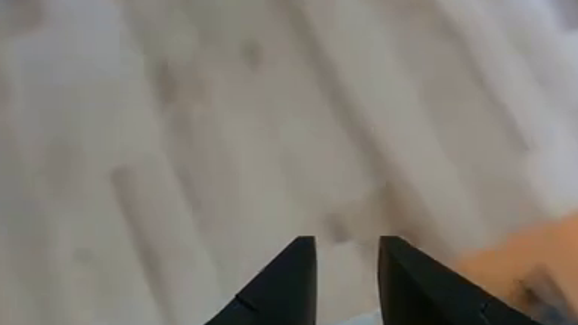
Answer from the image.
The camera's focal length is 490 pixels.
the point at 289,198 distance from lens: 33.4 cm
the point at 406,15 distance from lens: 37.5 cm
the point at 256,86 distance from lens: 35.9 cm
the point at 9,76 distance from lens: 36.2 cm
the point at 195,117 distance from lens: 35.2 cm
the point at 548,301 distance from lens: 31.1 cm
